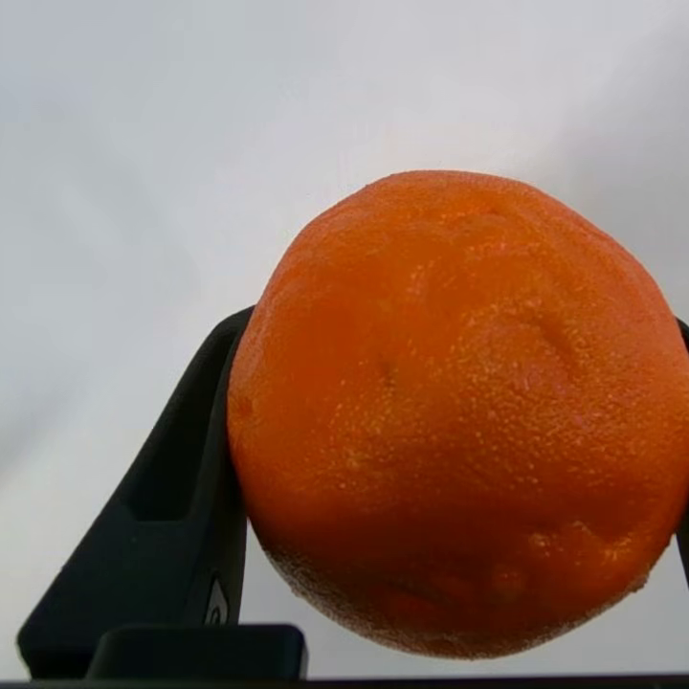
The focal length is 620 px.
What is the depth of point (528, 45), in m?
0.21
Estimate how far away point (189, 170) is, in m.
0.22
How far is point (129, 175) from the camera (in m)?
0.22
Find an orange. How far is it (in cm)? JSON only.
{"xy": [463, 384], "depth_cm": 6.9}
